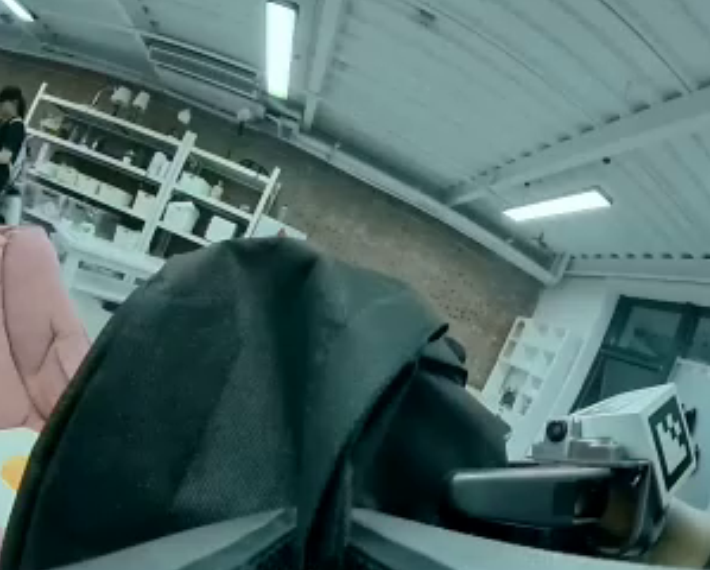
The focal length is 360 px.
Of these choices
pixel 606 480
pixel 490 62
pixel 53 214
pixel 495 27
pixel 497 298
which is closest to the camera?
pixel 606 480

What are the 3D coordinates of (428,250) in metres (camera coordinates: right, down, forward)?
(0.953, -0.452, 4.692)

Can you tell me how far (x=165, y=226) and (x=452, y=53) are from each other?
3.059m

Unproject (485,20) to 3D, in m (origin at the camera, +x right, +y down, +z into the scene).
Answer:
(0.831, -1.631, 1.976)

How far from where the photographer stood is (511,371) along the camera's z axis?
469.7 centimetres

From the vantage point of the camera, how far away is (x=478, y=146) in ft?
11.249

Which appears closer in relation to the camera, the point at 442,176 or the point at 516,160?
the point at 516,160

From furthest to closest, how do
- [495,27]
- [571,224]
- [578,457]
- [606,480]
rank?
[571,224] > [495,27] > [578,457] > [606,480]

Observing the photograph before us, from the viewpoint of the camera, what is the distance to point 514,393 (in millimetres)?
4475

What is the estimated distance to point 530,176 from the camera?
3240 millimetres

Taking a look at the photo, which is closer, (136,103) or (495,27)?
(495,27)

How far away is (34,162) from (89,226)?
9.308 feet

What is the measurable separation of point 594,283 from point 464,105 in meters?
2.915

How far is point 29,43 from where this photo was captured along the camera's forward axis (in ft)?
10.771

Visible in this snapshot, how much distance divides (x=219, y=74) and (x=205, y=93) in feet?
1.306

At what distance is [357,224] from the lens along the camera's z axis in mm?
4448

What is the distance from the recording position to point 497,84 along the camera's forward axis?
8.268 feet

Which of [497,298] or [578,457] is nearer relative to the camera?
[578,457]

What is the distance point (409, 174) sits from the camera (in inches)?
171.82

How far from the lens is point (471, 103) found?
2876mm

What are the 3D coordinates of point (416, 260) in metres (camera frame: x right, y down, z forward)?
(0.793, -0.325, 4.659)

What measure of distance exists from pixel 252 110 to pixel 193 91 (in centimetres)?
79.5

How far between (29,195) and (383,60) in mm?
3912
